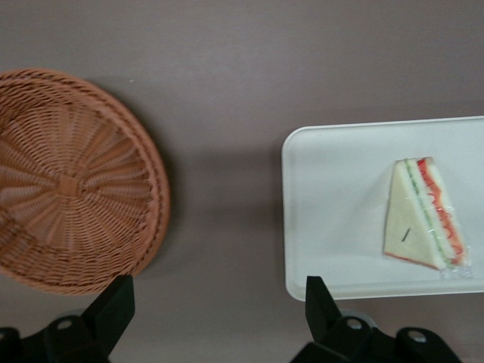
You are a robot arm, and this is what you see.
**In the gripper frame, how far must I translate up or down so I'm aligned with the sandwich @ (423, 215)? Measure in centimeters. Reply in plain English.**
The up/down move of the end effector in its own frame that lines it up with the sandwich @ (423, 215) is 3.0 centimetres down.

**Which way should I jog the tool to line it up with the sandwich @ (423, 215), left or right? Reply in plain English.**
It's right for the sandwich @ (423, 215).

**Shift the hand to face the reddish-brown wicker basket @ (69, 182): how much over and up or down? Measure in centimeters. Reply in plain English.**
That's 22.6 centimetres to the left and 1.6 centimetres up.

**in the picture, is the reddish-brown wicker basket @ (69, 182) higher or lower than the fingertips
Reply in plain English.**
The reddish-brown wicker basket @ (69, 182) is higher in the picture.

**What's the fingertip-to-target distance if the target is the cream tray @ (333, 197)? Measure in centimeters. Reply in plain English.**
Approximately 28.9 centimetres.

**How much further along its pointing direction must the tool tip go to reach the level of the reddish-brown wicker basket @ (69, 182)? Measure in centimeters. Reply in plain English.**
Looks like 24.4 centimetres.

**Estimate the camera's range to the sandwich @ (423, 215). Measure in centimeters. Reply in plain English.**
40.7 centimetres from the camera.

